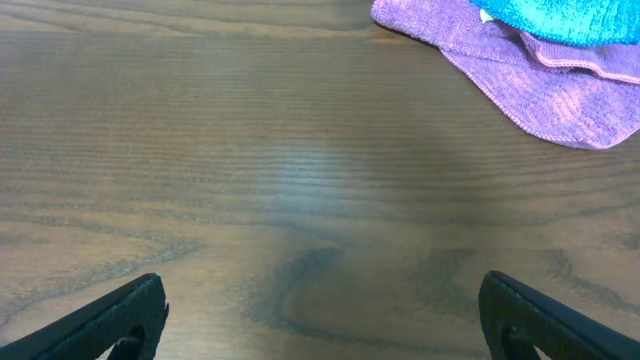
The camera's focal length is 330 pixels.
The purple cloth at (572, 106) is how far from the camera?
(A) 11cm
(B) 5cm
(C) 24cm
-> (C) 24cm
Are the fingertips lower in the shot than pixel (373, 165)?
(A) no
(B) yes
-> (B) yes
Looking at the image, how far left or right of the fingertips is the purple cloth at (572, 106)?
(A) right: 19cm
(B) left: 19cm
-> (A) right: 19cm
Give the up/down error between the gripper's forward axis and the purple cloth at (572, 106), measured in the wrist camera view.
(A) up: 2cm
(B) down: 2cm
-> (A) up: 2cm
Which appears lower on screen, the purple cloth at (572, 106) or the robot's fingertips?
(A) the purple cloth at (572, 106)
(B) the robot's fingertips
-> (B) the robot's fingertips
